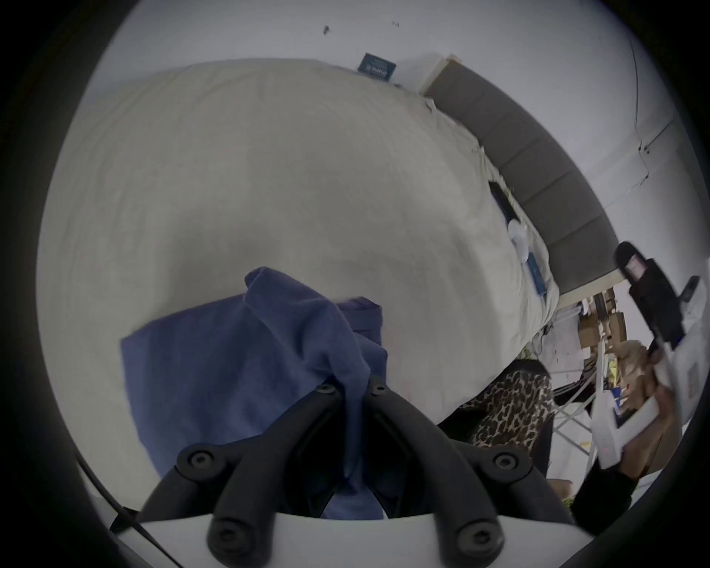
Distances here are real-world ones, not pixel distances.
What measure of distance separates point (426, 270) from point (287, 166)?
24.0 cm

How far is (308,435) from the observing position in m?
0.061

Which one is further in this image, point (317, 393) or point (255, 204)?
point (255, 204)

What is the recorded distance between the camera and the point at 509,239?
0.460 meters

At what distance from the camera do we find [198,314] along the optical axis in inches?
5.91

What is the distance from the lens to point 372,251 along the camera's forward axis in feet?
0.832

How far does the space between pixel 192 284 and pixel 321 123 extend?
352 millimetres

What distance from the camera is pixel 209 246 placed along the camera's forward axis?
175 mm

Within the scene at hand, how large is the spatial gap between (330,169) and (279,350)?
0.250 meters

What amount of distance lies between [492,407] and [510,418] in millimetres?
66

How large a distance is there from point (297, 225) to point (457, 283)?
24.8 cm

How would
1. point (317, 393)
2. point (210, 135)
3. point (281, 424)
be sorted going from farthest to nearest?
point (210, 135) → point (317, 393) → point (281, 424)

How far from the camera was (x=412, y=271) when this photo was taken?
27.1cm

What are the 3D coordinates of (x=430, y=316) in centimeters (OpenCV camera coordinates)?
(9.8, 4.2, 25.9)

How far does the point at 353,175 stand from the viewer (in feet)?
0.952

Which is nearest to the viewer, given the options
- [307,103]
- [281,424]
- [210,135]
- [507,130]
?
[281,424]

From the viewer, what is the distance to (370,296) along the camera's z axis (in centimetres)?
23.2

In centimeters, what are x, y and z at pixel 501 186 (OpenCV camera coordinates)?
(49.2, -33.0, 54.4)

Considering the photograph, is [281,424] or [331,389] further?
[331,389]

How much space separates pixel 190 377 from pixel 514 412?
0.469m

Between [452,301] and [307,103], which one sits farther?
[307,103]

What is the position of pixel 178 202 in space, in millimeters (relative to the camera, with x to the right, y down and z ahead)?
(-201, -93, 169)

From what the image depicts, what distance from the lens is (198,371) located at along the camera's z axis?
0.434 ft
